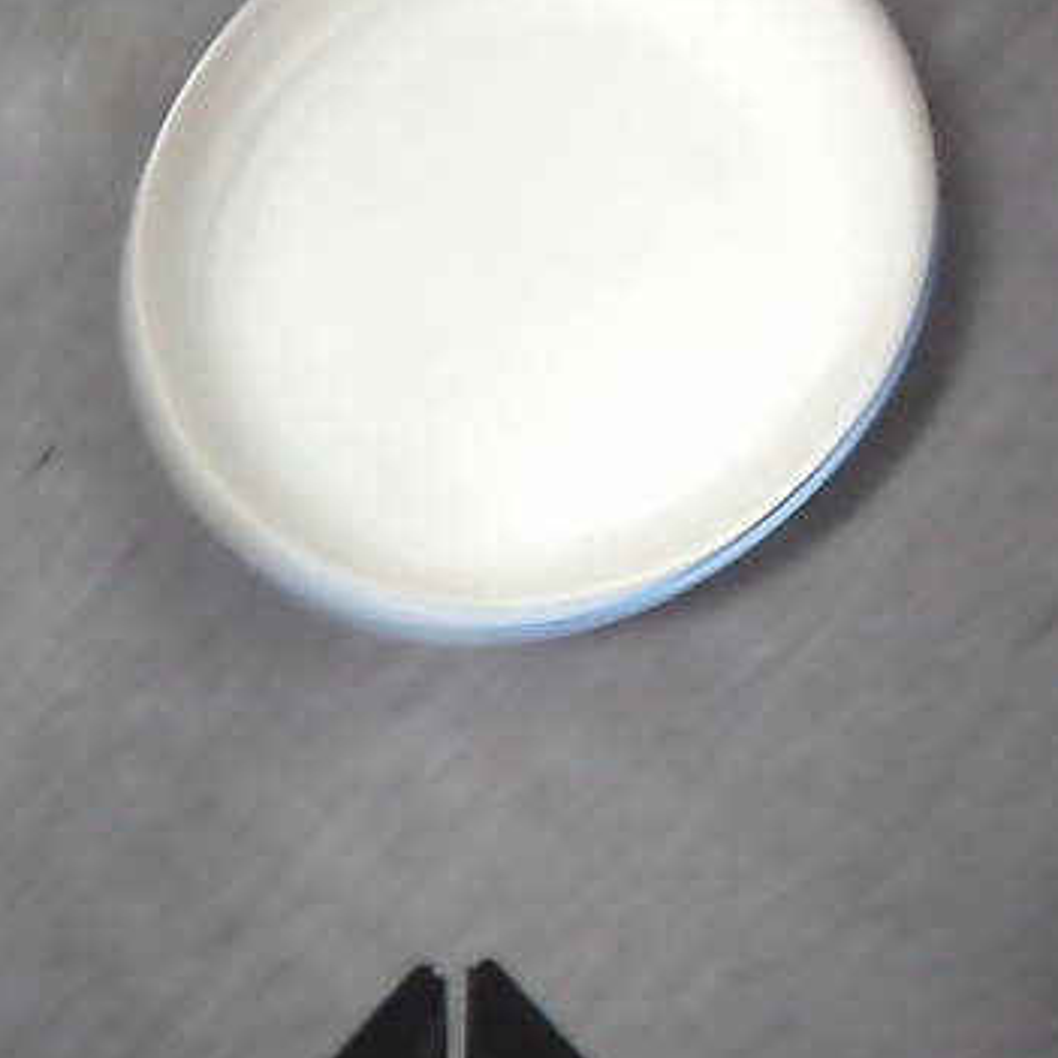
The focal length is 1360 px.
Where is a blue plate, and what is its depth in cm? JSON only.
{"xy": [513, 613], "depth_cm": 33.0}
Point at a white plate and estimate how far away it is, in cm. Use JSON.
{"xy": [535, 266], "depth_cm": 37.0}
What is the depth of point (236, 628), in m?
0.372
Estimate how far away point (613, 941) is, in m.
0.324
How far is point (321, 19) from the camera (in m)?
0.401
